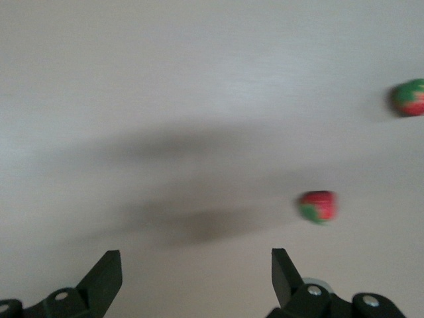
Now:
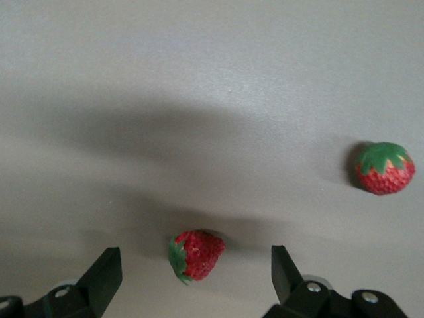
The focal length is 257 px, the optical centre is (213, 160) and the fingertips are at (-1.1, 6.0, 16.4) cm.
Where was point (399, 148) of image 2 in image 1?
[419, 79]
